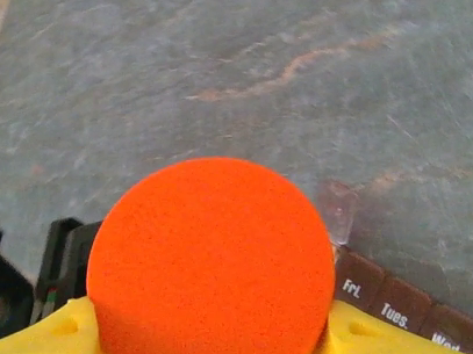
Give me the range from the camera to the orange cap. (in centimetres) Reply in plain English. -> From where the picture was taken, the orange cap is about 8.6 cm away.
Exercise: find the lateral displacement from the fingertips to the orange cap. (in centimetres) Reply in plain English. -> The lateral offset of the orange cap from the gripper fingertips is 0.2 cm to the left.
